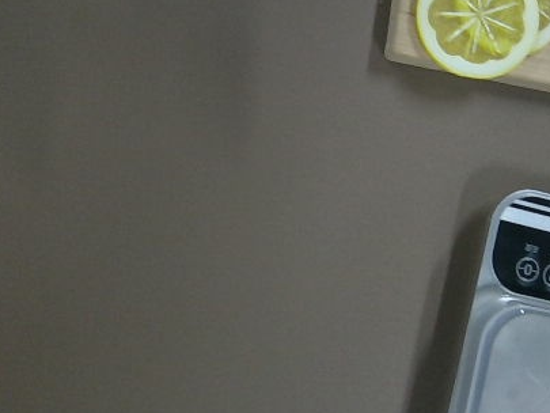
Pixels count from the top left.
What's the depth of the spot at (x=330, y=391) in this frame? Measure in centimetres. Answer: 31.7 cm
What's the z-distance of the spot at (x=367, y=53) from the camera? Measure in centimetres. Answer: 31.1 cm
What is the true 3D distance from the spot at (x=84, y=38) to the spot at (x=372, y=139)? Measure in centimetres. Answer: 14.4 cm
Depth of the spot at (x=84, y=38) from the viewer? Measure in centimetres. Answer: 30.2 cm
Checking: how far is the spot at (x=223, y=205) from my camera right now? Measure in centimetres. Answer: 31.0 cm
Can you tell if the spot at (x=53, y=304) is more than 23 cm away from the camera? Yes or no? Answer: yes
